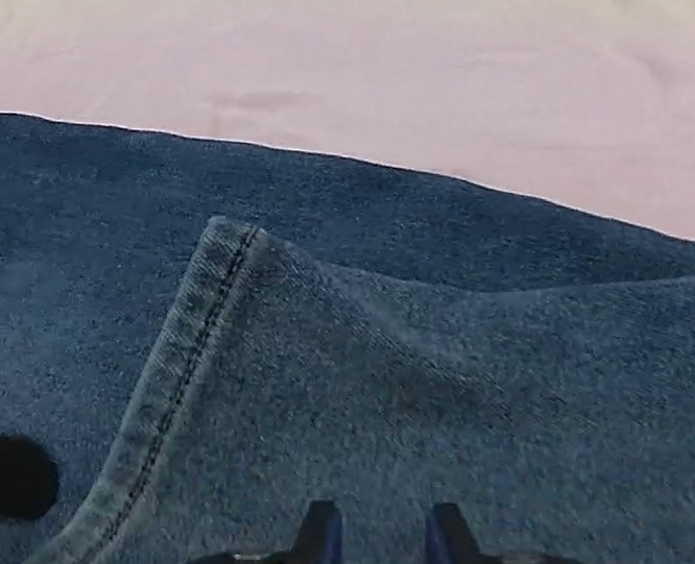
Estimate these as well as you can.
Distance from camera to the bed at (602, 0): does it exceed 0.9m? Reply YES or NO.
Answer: NO
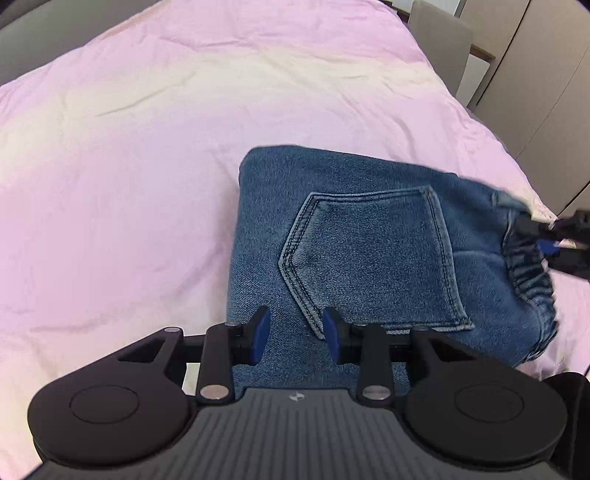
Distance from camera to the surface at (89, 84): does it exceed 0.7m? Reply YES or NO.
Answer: NO
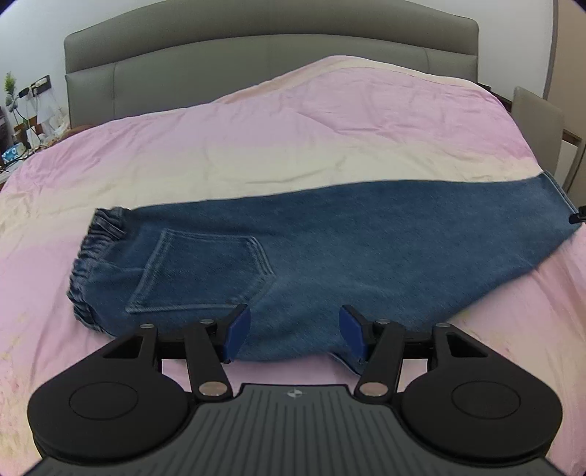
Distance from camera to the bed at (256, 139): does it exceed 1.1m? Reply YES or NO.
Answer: NO
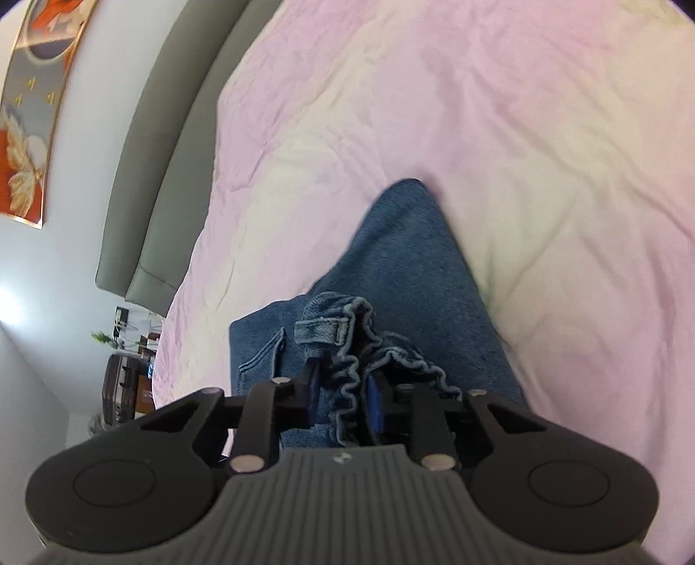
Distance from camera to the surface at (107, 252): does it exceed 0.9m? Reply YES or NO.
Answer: YES
